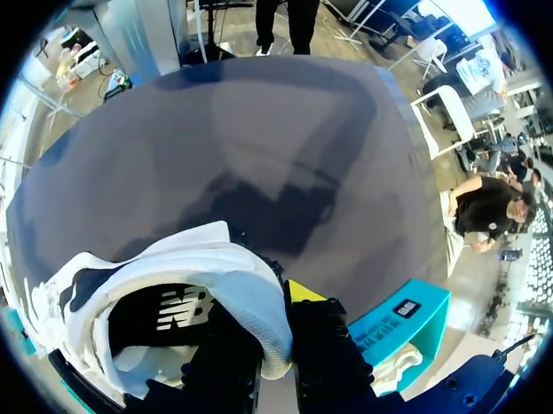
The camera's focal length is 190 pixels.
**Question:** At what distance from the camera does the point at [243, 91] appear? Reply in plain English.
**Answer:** The point at [243, 91] appears at a camera distance of 31 centimeters.

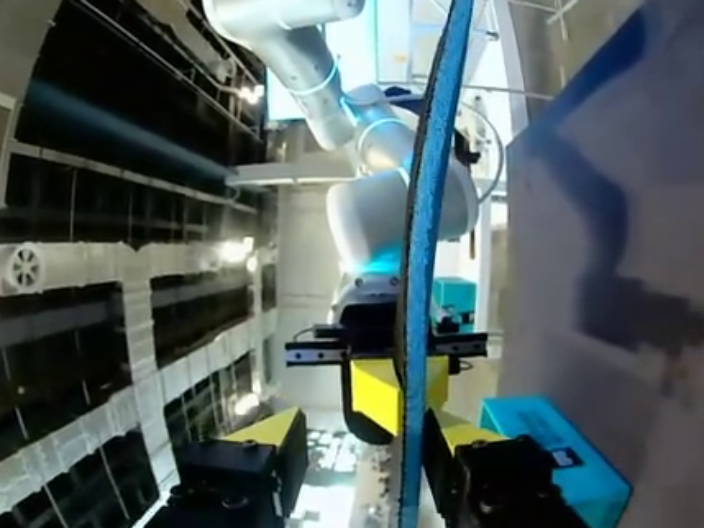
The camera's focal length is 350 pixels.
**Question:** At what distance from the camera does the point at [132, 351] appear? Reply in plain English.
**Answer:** The point at [132, 351] appears at a camera distance of 472 centimeters.

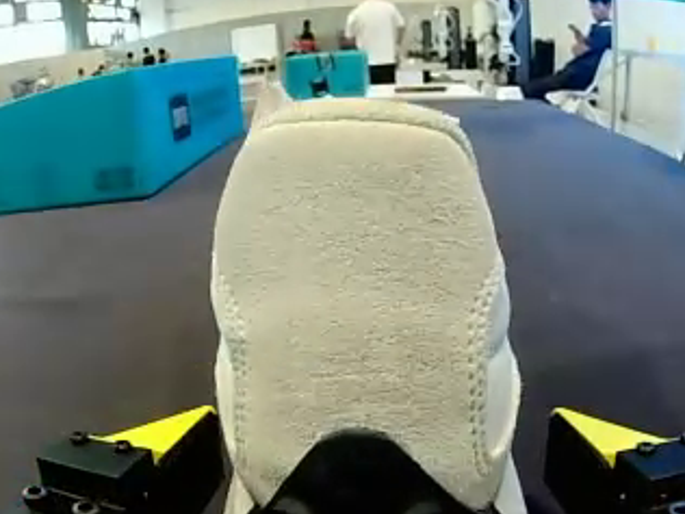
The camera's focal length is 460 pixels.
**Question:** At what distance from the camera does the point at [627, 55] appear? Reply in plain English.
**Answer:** The point at [627, 55] appears at a camera distance of 285 centimeters.

